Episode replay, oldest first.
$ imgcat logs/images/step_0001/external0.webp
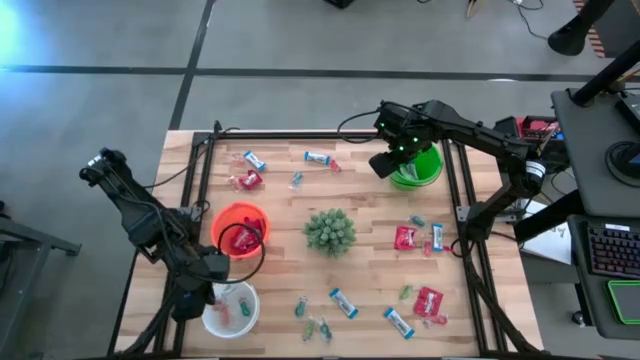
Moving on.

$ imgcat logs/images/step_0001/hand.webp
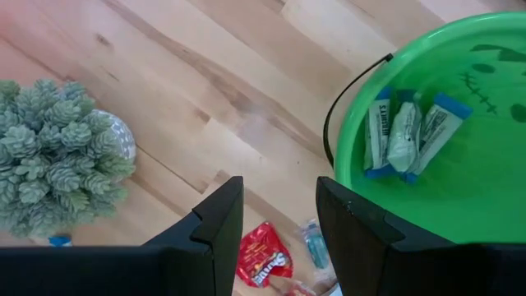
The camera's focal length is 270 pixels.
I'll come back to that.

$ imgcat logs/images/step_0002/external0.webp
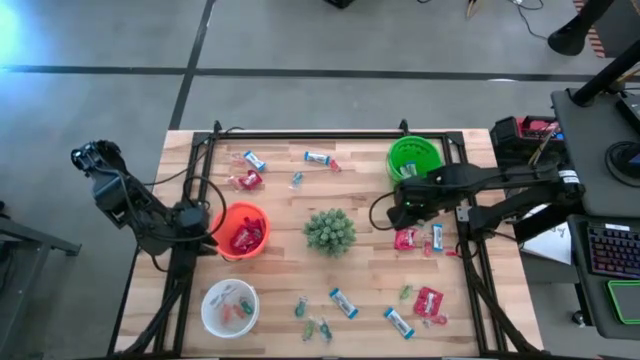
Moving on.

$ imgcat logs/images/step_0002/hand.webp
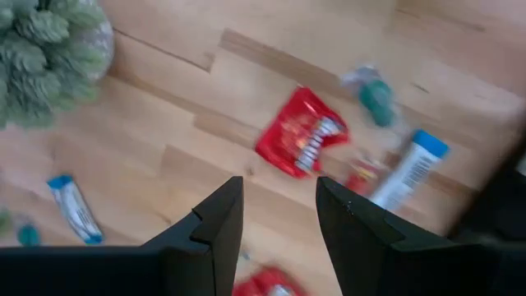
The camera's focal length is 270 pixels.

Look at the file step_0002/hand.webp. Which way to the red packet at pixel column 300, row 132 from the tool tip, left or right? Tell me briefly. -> Going by the photo, right.
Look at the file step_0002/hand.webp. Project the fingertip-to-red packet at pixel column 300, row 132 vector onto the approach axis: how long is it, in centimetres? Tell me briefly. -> Roughly 14.3 cm.
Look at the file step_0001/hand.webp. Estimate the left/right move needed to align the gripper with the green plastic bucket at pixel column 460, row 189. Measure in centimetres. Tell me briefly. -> Estimate: 17.1 cm right.
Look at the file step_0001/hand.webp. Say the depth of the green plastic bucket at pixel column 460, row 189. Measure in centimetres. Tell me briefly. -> It's roughly 24.3 cm from the lens.
